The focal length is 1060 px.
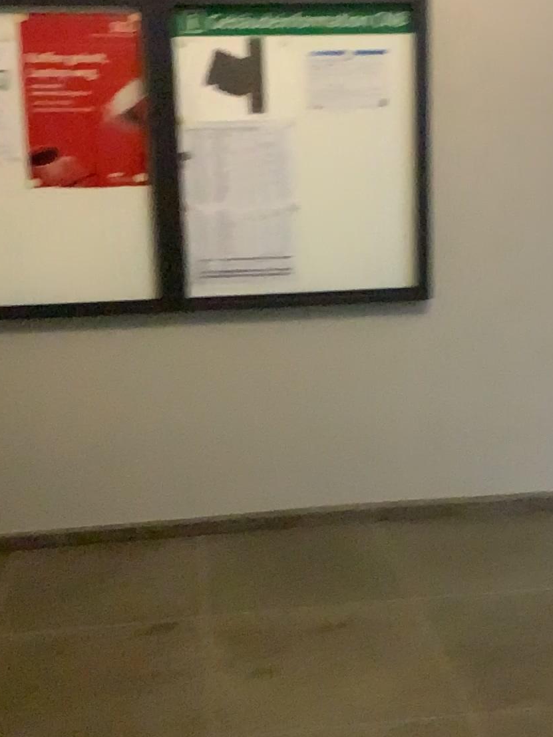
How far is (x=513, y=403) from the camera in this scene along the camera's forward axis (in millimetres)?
4103

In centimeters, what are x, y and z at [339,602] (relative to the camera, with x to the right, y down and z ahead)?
(20, 75, 343)

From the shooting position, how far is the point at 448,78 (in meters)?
3.81

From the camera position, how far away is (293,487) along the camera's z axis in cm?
411

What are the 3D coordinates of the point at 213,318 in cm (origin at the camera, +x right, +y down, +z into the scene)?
(-23, -19, 394)

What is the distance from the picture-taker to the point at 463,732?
8.74 feet

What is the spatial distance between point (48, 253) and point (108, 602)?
49.3 inches

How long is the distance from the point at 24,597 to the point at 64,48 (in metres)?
1.87

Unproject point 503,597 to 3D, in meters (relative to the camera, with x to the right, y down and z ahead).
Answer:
(0.73, 0.74, 3.40)

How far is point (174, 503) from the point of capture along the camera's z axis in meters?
4.07

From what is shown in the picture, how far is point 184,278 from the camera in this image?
389cm

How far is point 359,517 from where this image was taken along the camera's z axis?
13.6 feet

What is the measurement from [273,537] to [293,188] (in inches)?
51.3

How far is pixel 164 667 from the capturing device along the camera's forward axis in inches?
121

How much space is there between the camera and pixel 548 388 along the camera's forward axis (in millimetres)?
4102
